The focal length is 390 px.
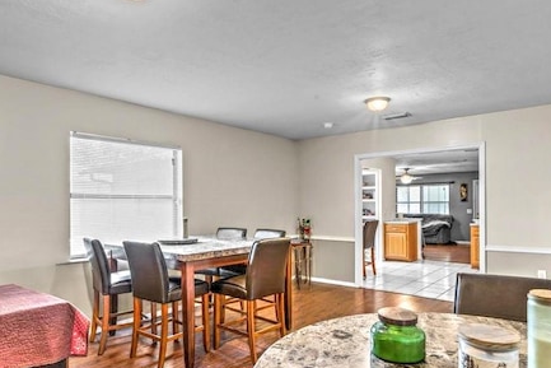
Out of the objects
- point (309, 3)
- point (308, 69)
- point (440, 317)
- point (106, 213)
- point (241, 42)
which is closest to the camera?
point (440, 317)

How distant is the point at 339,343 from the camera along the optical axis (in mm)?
1216

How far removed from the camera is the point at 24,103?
3.23m

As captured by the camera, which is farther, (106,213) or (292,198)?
(292,198)

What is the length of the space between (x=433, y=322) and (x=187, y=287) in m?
1.83

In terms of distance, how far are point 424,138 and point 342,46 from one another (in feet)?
9.56

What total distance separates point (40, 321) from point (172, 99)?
232cm

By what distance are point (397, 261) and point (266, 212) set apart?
12.7 feet

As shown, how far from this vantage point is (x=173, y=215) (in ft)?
14.5

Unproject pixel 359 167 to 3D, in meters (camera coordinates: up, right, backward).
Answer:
(0.23, 1.23, -5.78)

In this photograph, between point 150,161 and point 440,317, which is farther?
point 150,161

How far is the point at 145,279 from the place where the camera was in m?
2.85

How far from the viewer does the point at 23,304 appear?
240cm

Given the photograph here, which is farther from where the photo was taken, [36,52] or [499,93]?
[499,93]

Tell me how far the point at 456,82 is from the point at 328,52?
138 centimetres

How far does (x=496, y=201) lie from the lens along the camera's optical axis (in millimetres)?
4584

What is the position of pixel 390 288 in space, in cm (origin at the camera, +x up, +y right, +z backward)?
(-152, 165, -565)

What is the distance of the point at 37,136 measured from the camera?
10.8 ft

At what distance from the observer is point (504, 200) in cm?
454

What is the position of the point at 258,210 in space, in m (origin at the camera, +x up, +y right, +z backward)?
(-0.39, -0.24, -5.55)

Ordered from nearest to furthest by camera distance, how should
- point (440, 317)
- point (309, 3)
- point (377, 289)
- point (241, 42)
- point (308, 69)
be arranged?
point (440, 317) < point (309, 3) < point (241, 42) < point (308, 69) < point (377, 289)

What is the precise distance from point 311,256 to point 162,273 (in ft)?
11.8

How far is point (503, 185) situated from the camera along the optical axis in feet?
14.9
